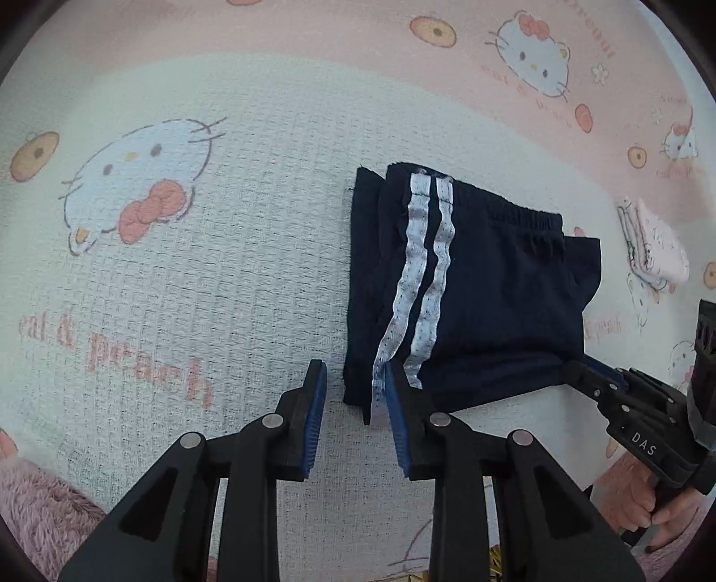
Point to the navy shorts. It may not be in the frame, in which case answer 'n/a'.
column 483, row 304
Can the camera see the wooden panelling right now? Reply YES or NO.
NO.
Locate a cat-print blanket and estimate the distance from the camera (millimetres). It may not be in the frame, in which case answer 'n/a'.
column 224, row 290, 127 mm
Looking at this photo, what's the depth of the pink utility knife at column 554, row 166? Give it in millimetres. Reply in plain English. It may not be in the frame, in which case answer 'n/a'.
n/a
